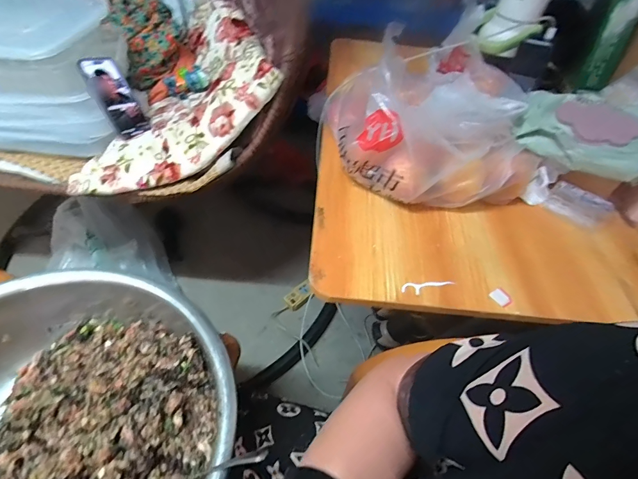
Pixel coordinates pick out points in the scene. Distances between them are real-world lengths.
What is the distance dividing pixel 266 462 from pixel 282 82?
0.573m

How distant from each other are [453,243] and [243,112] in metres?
0.407

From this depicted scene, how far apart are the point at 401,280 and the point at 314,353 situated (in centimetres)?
66.0

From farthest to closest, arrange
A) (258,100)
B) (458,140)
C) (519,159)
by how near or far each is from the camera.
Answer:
(258,100) > (519,159) > (458,140)

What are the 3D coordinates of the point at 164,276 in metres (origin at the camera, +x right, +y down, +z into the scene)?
(-0.500, 0.120, 1.164)

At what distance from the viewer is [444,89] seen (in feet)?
1.748

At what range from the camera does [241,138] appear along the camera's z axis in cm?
67.4

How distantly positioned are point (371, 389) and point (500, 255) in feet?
1.005

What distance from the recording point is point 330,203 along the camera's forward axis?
55.4 cm

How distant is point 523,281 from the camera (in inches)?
19.40

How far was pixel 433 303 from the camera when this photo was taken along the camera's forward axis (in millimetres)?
448

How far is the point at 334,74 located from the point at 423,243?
68.2 centimetres

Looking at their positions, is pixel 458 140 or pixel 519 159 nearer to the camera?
pixel 458 140

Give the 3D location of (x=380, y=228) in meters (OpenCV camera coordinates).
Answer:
(0.089, -0.015, 0.523)

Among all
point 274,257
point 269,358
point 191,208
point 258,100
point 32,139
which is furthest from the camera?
point 274,257

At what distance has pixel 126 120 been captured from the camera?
736 millimetres

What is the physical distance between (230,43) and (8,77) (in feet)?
1.531

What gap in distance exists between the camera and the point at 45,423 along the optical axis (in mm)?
424

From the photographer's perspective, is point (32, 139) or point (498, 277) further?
point (32, 139)

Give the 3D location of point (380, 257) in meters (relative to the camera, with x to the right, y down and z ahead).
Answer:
(0.084, 0.025, 0.491)

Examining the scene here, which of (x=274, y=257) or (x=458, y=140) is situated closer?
(x=458, y=140)

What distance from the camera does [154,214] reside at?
1.198 metres

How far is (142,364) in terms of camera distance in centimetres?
42.4
